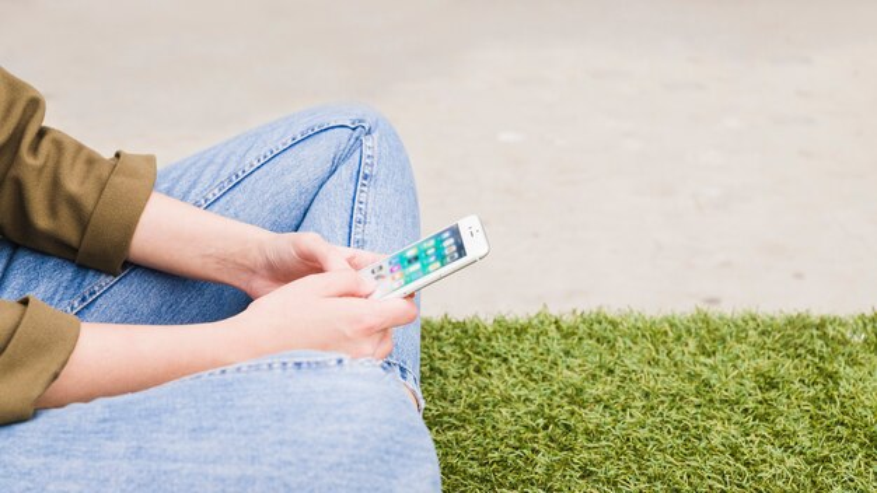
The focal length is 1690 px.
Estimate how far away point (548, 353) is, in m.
1.856
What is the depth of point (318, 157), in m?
1.505
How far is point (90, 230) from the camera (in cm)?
139.4
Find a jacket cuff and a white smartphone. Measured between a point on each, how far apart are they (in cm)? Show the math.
Jacket cuff: at (118, 213), depth ≈ 140.9 cm
White smartphone: at (429, 259), depth ≈ 134.1 cm
Offset across the image ≈ 26.3 cm
Depth offset = 140.9 - 134.1 = 6.8 cm
Distance = √(offset across the image² + depth offset²) = √(26.3² + 6.8²) = 27.2 cm
